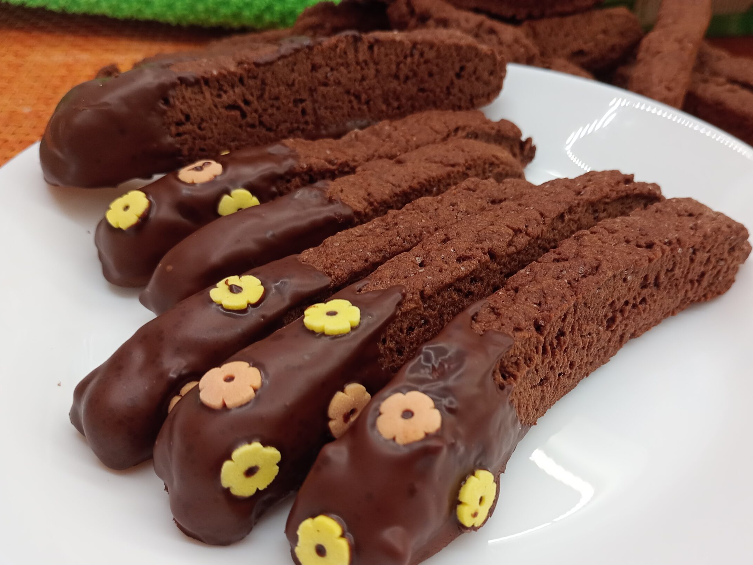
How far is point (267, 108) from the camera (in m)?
0.196
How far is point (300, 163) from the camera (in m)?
0.183
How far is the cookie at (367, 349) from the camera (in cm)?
15.1
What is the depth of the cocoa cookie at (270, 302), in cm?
15.5
